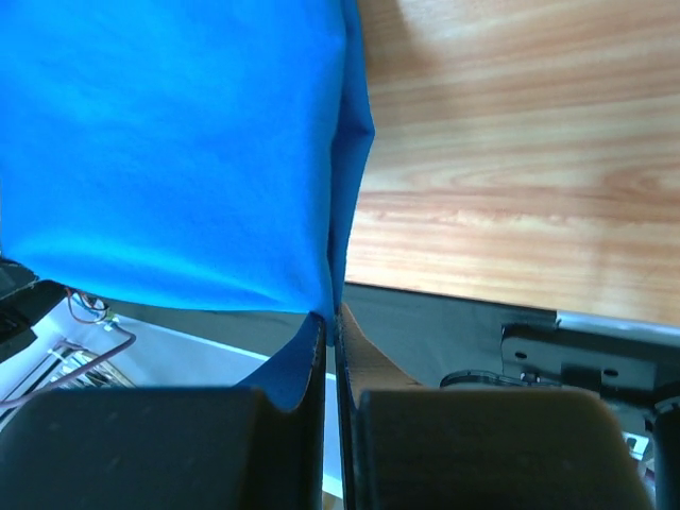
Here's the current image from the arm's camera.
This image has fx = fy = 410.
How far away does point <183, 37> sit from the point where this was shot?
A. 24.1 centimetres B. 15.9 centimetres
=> B.
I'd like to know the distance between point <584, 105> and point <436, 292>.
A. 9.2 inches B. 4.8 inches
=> B.
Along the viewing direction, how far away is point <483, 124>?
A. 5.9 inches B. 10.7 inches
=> A.
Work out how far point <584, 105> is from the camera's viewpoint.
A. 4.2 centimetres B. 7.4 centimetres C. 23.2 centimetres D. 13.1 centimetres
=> D.
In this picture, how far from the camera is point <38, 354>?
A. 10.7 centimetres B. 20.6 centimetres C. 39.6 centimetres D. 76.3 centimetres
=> D.
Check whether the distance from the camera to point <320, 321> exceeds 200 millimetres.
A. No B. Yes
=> A.
